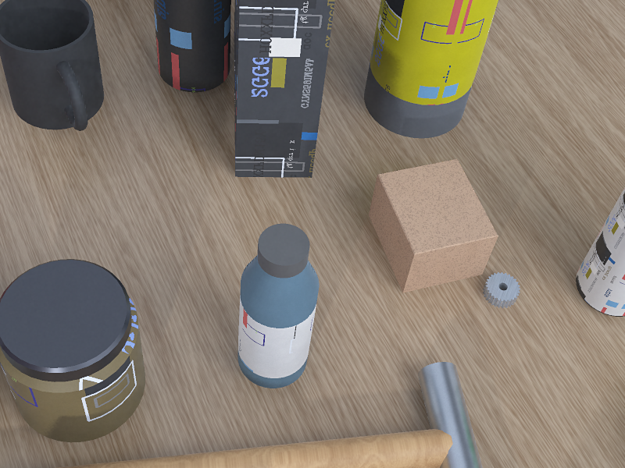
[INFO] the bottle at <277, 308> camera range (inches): 22
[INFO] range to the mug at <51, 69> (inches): 27
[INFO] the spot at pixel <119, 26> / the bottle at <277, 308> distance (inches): 15
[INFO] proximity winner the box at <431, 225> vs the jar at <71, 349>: jar
